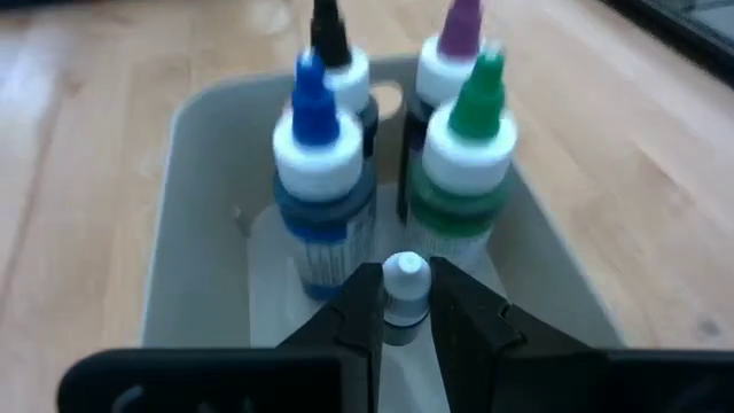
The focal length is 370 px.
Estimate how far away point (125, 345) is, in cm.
17.2
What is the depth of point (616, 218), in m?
0.213
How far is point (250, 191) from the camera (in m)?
0.192
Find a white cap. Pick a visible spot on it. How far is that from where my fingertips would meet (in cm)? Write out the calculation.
Where the fingertips would meet: at (405, 271), depth ≈ 10.9 cm
White cap: at (406, 270), depth ≈ 9.7 cm
Forward = object depth − fingertip depth = 9.7 − 10.9 = -1.2 cm
Right of the fingertips ≈ -0.1 cm
Down from the fingertips ≈ -0.2 cm
Straight-line distance = √(forward² + right² + down²) = √((-1.2)² + (-0.1)² + (-0.2)²) = 1.2 cm
